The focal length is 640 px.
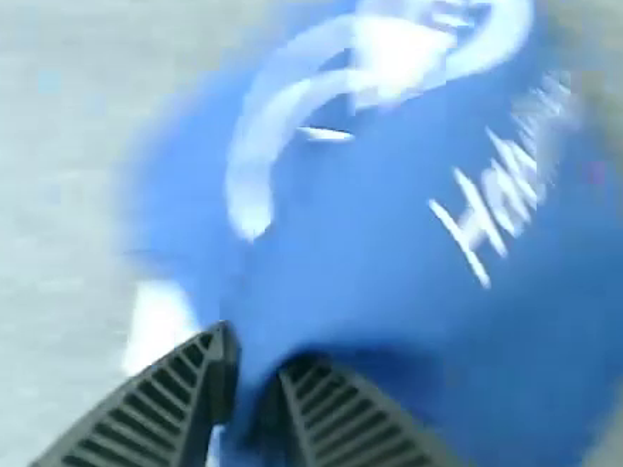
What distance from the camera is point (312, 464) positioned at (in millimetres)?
93

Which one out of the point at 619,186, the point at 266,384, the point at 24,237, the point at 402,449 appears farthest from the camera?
the point at 24,237

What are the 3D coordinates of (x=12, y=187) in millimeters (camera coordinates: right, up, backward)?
(-169, 26, -356)

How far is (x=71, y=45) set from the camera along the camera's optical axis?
374 mm

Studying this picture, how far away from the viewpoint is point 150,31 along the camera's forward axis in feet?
1.19

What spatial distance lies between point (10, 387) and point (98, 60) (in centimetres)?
18.7

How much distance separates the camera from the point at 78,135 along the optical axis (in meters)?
0.36

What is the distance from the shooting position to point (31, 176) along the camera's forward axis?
35.5 centimetres

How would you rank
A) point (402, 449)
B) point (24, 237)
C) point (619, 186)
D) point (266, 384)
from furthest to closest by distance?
1. point (24, 237)
2. point (619, 186)
3. point (266, 384)
4. point (402, 449)

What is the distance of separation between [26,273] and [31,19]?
0.16 m

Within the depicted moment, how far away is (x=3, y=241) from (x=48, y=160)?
0.05m

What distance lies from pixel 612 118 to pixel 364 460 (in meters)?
0.26

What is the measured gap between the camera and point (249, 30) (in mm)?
350

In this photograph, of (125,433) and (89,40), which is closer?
(125,433)

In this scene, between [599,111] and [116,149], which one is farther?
[116,149]

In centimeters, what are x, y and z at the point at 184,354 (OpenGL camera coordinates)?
(-2.4, -2.3, -12.2)

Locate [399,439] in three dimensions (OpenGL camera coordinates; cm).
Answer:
(1.3, -3.1, -9.7)

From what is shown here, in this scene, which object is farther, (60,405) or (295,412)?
(60,405)

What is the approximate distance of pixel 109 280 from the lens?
0.33m

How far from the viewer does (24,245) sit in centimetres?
34.4

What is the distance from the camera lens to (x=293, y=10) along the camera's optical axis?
347mm

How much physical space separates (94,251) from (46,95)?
104 millimetres

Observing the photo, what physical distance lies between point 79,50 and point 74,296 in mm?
148
